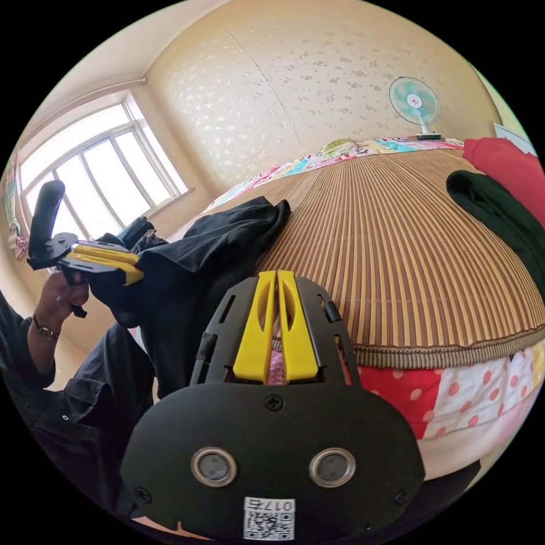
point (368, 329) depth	10.8 centimetres.
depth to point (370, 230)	19.8 centimetres.
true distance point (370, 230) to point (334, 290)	11.7 centimetres.
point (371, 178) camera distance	35.6 centimetres.
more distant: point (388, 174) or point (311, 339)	Point (388, 174).
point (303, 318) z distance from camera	8.2 centimetres.
